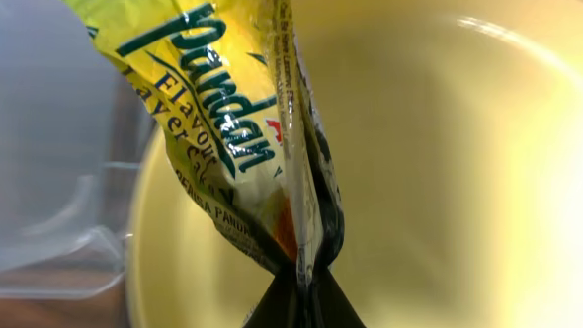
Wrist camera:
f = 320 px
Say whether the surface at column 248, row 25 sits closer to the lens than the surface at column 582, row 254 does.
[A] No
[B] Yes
[B]
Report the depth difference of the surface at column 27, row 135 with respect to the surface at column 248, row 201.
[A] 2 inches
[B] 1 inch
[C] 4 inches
[A]
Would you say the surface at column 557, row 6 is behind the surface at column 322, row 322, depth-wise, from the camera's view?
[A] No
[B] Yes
[B]
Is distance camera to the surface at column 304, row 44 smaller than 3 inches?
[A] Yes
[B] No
[B]
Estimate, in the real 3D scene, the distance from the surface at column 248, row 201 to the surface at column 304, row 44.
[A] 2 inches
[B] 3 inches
[B]
